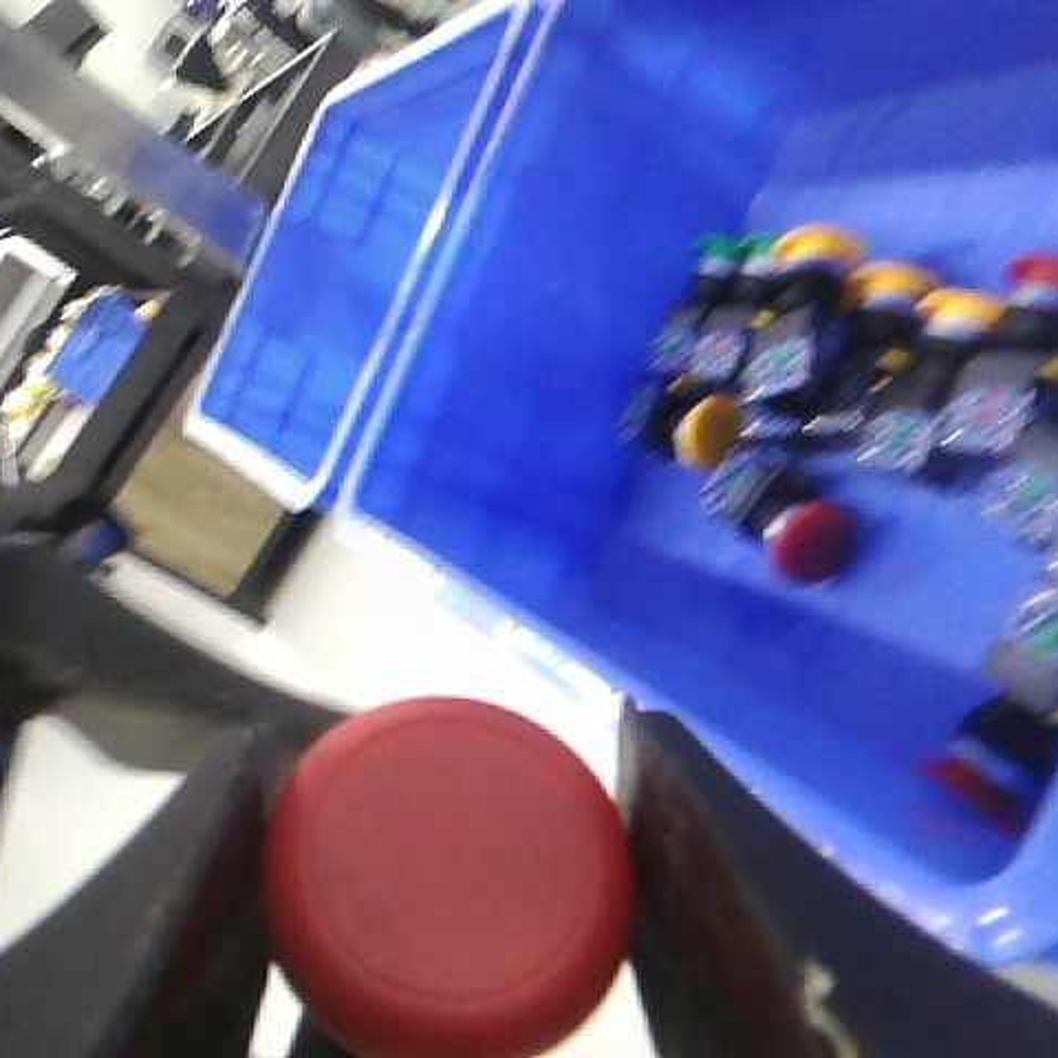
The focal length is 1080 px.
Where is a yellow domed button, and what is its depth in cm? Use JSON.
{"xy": [706, 435], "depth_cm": 54.6}
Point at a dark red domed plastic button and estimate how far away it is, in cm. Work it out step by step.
Pixel: (450, 891)
Edge pixels: (265, 878), (631, 878)
Size in pixels = 631 - 265 = 366 px
Real size ≈ 3.3 cm
Depth = focal length · real size / size in pixels = 1080 · 3.3 / 366 = 9.7 cm
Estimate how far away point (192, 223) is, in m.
0.99
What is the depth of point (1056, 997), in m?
0.33
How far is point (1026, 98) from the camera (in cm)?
48.4
